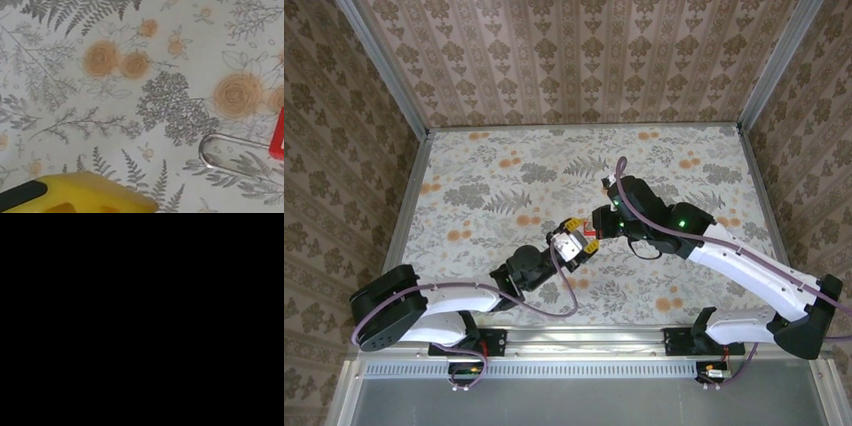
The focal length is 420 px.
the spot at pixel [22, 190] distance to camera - 133 millimeters
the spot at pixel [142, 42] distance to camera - 418 millimeters
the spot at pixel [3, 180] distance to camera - 435 millimeters
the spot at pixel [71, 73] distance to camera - 442 millimeters
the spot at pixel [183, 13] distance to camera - 410 millimeters
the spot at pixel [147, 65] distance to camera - 407 millimeters
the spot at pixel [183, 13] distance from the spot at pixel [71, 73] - 130 millimeters
